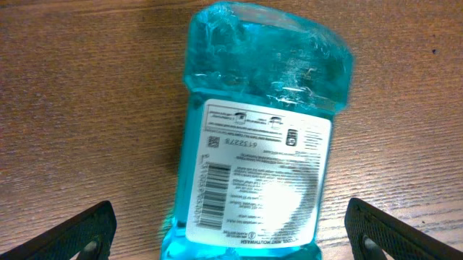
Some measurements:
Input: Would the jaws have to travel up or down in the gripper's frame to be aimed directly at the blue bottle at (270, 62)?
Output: up
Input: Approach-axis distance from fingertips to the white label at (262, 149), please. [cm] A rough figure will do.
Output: 1
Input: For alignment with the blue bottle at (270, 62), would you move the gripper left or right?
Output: right
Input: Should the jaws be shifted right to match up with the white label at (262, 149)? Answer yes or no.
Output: yes
